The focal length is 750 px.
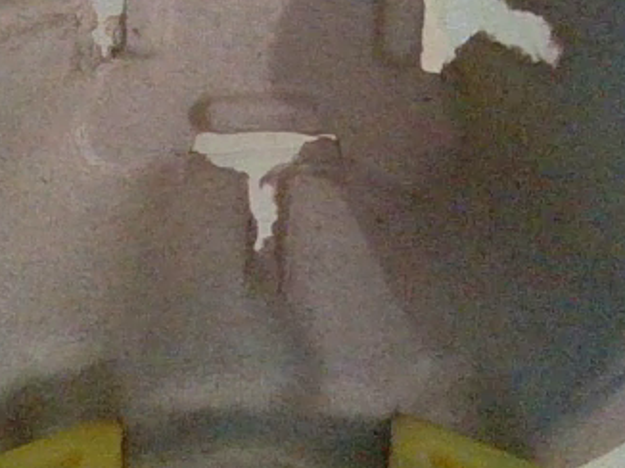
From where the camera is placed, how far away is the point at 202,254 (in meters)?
0.10

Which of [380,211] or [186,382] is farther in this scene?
[380,211]

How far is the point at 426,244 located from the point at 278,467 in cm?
3.6

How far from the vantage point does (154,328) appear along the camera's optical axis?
91mm

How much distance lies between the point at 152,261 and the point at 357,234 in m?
0.03

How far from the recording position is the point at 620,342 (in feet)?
0.27

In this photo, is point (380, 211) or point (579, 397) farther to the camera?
point (380, 211)

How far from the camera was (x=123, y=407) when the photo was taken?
87mm

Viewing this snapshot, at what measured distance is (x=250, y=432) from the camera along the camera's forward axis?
8.6 centimetres

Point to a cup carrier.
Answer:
(244, 114)

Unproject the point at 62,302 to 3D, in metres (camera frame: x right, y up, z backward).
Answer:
(-0.031, -0.008, -0.090)

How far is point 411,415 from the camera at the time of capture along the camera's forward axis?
92mm

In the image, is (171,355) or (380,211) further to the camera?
(380,211)

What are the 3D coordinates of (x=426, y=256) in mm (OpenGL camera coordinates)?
(15, -3, -103)

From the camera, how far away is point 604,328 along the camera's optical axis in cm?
8.4

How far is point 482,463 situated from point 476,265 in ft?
0.09

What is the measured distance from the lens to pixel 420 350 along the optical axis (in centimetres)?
9.5
